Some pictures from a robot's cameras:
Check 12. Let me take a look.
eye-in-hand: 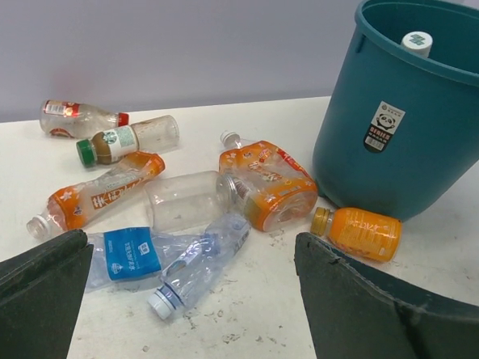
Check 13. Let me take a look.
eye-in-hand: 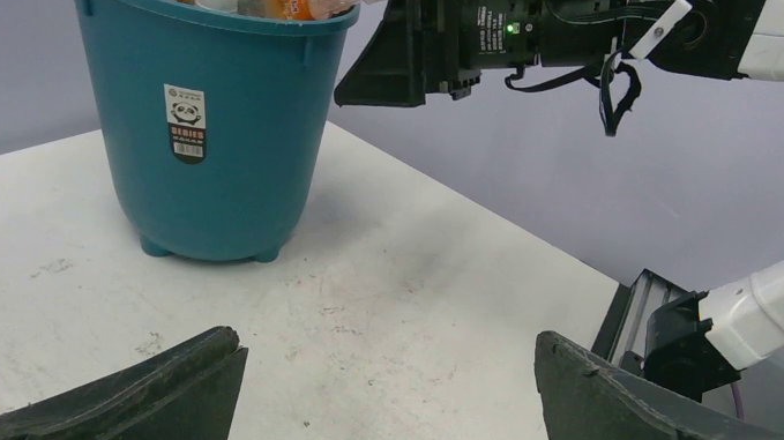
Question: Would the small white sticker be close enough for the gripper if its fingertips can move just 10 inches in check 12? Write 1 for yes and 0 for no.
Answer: 0

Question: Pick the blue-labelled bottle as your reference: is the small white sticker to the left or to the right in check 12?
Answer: Right

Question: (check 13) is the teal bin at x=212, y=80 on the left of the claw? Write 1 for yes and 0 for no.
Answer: 1

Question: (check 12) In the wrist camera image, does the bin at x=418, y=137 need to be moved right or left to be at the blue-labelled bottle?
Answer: Left

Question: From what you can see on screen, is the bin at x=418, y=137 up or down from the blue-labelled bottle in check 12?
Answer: Up

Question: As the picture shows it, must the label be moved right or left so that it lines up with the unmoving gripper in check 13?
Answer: Right

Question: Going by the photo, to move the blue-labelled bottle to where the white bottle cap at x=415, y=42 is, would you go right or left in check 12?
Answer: Right

